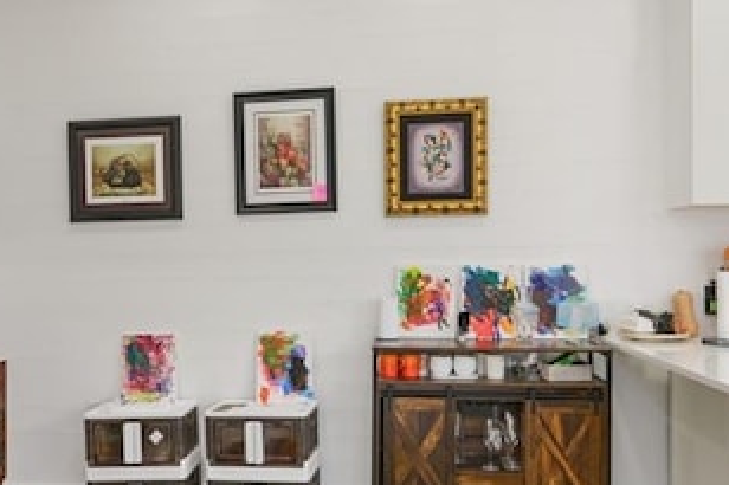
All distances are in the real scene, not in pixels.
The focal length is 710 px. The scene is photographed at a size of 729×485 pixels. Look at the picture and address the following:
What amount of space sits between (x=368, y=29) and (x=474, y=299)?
1434 mm

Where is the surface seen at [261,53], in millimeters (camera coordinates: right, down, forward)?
(-533, -954, 3630)

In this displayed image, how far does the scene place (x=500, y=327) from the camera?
3.48 meters

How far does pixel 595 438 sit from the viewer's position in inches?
122

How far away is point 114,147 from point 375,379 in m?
1.80

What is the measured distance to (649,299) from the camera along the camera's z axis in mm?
3484

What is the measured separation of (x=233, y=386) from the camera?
3.58 metres

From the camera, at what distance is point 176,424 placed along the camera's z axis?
3220 mm

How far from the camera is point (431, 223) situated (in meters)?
3.56

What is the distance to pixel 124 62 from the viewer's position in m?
3.68

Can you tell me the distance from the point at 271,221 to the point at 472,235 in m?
1.01

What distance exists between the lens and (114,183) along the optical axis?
3.63 m

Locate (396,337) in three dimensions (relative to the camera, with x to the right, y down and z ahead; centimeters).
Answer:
(14, 46, 346)

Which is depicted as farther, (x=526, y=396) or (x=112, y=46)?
(x=112, y=46)

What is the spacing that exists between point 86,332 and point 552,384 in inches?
92.0

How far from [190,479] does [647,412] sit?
2209 mm

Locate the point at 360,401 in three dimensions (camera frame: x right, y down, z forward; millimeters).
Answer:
(-27, 803, 3554)

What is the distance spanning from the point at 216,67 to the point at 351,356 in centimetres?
163

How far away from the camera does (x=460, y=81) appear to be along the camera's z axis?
11.7 ft
